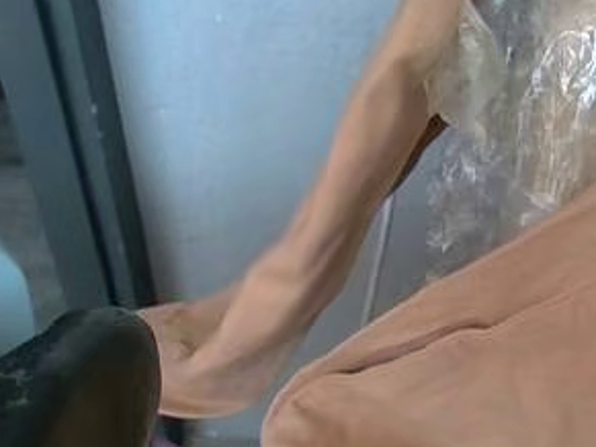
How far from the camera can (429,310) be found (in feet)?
0.70

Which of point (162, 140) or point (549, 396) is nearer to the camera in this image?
point (549, 396)

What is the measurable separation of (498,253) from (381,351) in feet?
0.15

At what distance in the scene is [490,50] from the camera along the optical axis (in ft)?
0.64

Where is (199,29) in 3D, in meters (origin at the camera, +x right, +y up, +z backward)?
(-0.085, 0.171, -0.776)

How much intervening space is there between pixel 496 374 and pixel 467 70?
0.08m

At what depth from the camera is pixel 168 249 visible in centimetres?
90.8

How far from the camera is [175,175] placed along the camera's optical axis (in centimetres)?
86.1

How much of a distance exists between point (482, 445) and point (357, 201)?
7.5 centimetres

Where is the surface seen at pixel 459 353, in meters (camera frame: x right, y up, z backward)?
(0.042, -0.034, -0.211)

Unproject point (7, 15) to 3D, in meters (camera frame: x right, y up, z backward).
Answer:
(-0.235, 0.168, -0.723)

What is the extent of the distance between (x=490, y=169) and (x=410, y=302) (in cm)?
4.3

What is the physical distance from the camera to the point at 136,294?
0.89 m

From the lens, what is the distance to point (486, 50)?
195mm

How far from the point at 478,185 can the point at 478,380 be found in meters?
0.05

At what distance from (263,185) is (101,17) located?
214 millimetres

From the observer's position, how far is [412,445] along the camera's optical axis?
8.88 inches

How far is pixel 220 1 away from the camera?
760 millimetres

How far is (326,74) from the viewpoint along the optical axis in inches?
30.85
